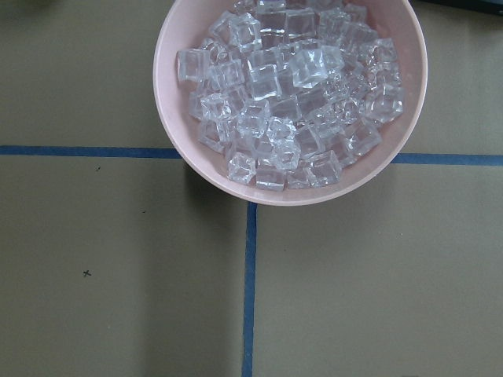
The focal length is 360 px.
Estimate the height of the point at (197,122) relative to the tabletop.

51 mm

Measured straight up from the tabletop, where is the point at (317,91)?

66 mm

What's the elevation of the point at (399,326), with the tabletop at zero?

0 mm

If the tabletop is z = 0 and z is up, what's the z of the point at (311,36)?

63 mm

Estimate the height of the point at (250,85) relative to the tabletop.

67 mm

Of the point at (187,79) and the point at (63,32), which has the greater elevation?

The point at (187,79)

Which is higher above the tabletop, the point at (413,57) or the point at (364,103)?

The point at (413,57)

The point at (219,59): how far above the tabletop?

54 mm

